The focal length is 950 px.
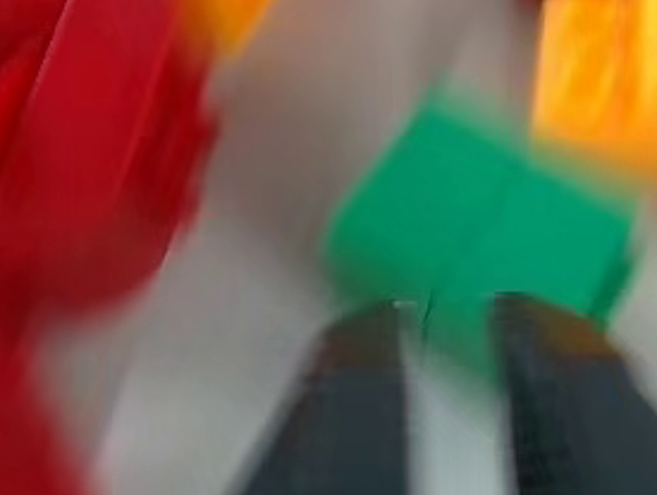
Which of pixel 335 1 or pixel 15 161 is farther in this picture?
pixel 335 1

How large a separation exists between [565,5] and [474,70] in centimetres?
2.3

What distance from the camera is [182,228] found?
16.8cm

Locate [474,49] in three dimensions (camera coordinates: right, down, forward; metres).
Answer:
(0.031, -0.042, 0.196)

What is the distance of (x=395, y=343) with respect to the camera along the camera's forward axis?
0.282ft

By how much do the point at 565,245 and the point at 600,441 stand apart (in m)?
0.082

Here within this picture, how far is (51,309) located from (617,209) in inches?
3.68

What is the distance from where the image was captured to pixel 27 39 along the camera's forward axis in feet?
0.499

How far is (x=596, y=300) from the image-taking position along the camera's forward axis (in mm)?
143

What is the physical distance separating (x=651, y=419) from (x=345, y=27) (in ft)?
0.470

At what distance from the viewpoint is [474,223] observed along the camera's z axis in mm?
149

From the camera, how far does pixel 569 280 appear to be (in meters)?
0.144

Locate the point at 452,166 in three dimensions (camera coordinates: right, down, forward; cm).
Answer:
(2.1, -1.3, 15.5)

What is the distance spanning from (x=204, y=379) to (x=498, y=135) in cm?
6.4

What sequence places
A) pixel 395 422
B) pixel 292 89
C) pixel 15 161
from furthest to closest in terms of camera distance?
pixel 292 89 > pixel 15 161 > pixel 395 422

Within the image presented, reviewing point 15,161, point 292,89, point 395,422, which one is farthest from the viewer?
point 292,89

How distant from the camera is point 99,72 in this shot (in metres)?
0.147

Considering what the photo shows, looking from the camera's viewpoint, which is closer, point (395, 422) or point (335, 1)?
point (395, 422)

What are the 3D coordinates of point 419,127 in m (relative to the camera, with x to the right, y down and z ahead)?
(0.016, -0.020, 0.160)

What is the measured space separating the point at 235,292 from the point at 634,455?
106 mm

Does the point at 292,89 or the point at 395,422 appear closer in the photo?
the point at 395,422

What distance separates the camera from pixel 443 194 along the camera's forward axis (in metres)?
0.152

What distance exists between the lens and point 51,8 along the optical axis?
0.153 metres
